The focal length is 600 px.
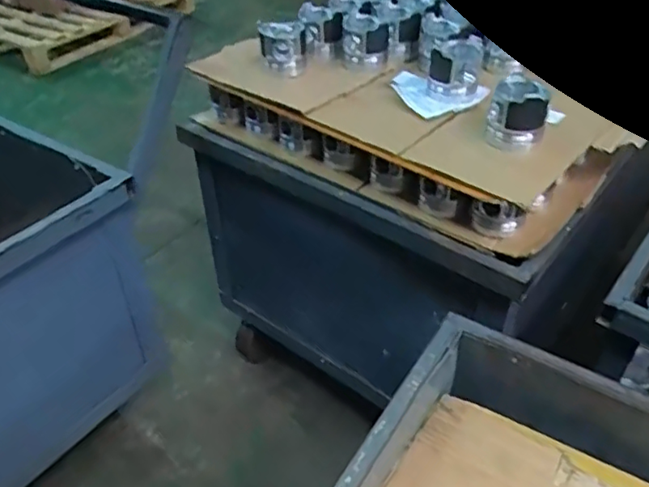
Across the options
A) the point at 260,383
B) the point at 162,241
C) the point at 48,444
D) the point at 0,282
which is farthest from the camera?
the point at 162,241

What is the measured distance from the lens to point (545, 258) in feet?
2.704

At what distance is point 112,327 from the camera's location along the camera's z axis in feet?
3.675

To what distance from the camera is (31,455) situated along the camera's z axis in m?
1.078

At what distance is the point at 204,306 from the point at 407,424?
1435 mm

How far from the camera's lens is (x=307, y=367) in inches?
56.17

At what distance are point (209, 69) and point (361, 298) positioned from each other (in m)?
0.546

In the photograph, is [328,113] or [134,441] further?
[134,441]

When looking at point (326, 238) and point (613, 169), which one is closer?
point (613, 169)

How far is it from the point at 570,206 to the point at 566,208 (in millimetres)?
13

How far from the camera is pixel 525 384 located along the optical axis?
754 mm

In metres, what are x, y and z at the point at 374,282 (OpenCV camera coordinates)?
(0.097, 0.077, 1.167)

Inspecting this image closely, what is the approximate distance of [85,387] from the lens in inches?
44.10

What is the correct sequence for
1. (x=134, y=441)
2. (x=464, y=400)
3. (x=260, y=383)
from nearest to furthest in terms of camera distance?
(x=464, y=400) → (x=134, y=441) → (x=260, y=383)

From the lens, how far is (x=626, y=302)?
793mm

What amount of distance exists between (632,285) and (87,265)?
0.851m

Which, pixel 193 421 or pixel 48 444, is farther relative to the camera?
pixel 193 421

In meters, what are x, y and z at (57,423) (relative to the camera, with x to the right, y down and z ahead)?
(-0.492, 0.332, 1.099)

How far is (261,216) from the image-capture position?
121.9 cm

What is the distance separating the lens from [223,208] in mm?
1258

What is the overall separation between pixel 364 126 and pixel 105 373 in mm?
682

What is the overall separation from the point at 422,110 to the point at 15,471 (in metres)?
0.945

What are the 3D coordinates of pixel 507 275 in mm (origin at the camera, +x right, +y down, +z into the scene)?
(256, 45, 832)
